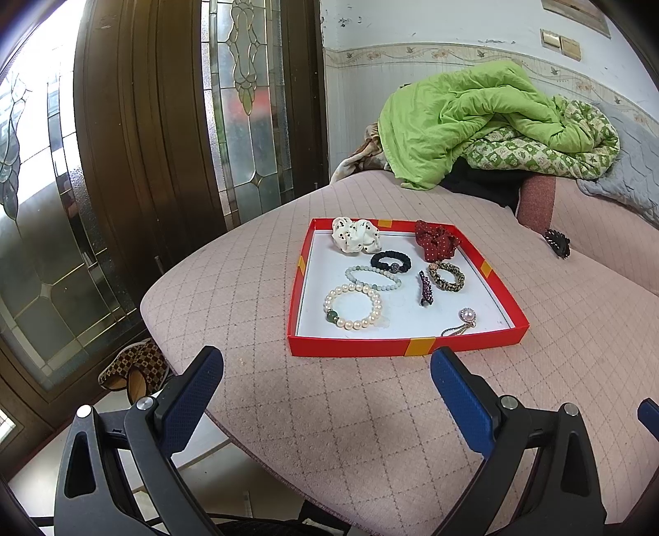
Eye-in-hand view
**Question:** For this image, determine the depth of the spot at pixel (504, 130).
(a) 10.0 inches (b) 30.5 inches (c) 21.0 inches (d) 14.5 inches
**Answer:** (c) 21.0 inches

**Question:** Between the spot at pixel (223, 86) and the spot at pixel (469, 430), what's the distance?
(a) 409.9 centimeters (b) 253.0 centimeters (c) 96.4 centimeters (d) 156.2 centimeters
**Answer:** (c) 96.4 centimeters

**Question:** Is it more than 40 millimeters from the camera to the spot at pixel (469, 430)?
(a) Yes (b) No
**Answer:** (a) Yes

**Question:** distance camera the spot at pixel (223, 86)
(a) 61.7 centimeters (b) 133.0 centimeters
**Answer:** (a) 61.7 centimeters

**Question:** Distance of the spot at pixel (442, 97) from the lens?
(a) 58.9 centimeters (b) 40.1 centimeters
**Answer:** (a) 58.9 centimeters

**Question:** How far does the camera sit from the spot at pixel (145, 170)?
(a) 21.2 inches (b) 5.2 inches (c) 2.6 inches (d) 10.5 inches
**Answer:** (a) 21.2 inches

